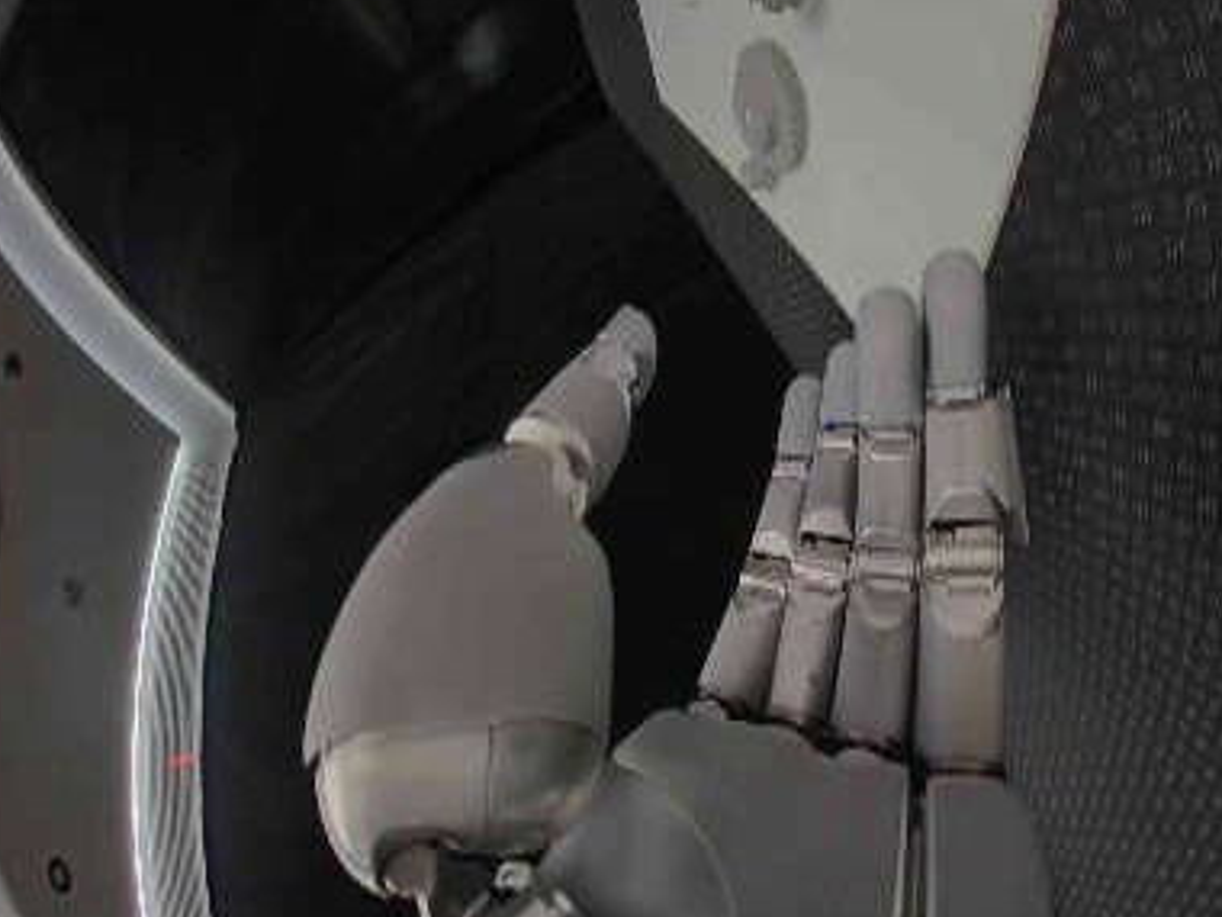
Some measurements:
Camera distance of the disc near (x=766, y=107) (cm)?
It's roughly 19.0cm from the lens.
how long is the disc near (x=766, y=107)
In cm, please.
It measures roughly 7.3cm.
